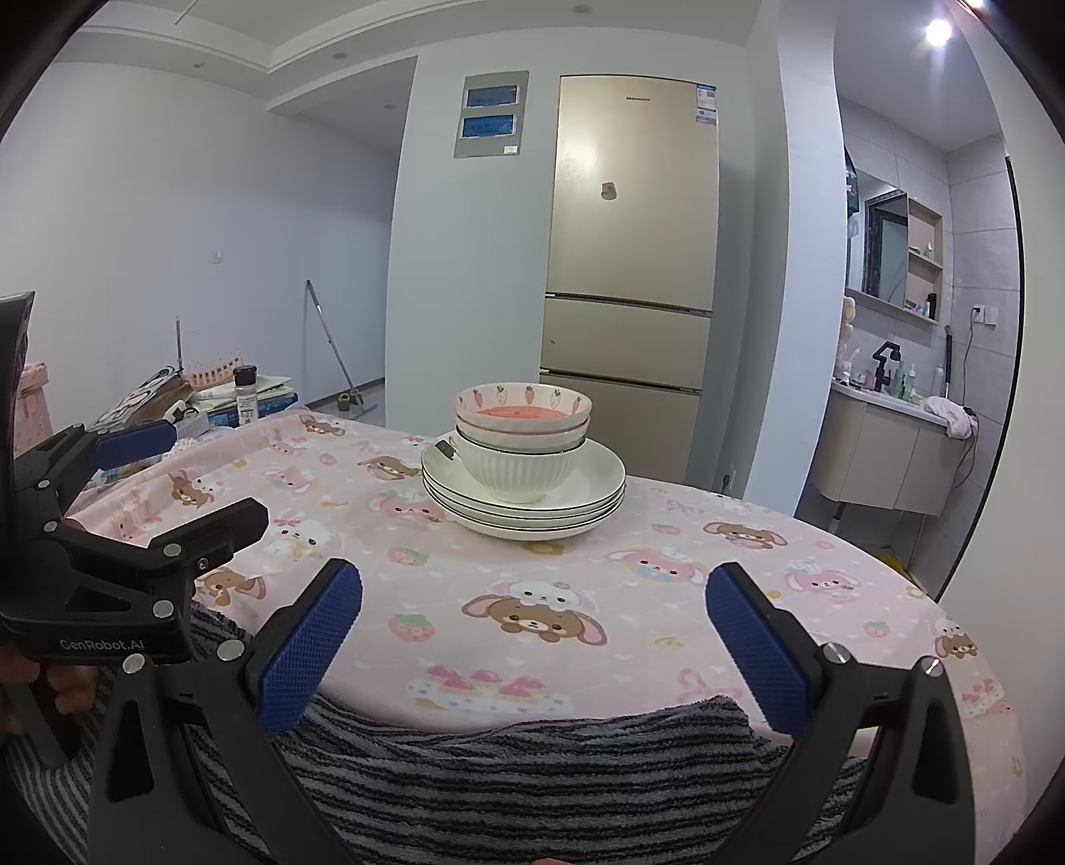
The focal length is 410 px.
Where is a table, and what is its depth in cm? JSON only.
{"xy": [665, 599], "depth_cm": 29.3}
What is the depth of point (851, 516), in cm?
160.0
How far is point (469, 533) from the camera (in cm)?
36.5
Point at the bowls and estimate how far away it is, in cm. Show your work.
Pixel: (524, 425)
Endpoints: (459, 434), (584, 438)
Size in the image = √((584 - 459)² + (438 - 434)²) = 125 px
True size ≈ 10.6 cm
Distance from the camera = focal length × true size / size in the image = 410 × 10.6 / 125 = 34.8 cm
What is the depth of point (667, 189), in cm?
102.7
